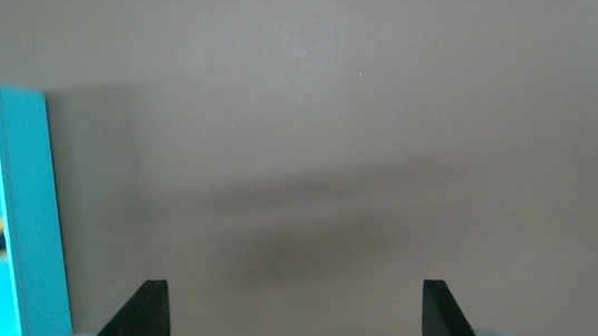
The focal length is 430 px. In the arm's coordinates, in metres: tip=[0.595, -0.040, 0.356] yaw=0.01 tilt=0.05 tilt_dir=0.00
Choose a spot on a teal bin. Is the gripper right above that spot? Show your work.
Teal bin: pixel (18, 314)
Spot straight below the gripper: (301, 150)
Offset right in the picture ≈ -0.278 m
Offset up in the picture ≈ -0.137 m
Picture right, in the arm's axes = (cos(yaw), sin(yaw)) = (cos(0.01), sin(0.01)) = (1.000, 0.010)
Picture up, in the arm's axes = (-sin(yaw), cos(yaw)) = (-0.010, 1.000)
Move = offset right × picture right + offset up × picture up = -0.278 × (1.000, 0.010) + (-0.137) × (-0.010, 1.000) = (-0.277, -0.140) m
Goal = tip + move = (0.595, -0.040) + (-0.277, -0.140) = (0.318, -0.180) m
Length of the move = √((-0.277)² + (-0.140)²) = 0.310 m
Lined up (within 0.02 m)? 0.310 ≥ 0.02, so no
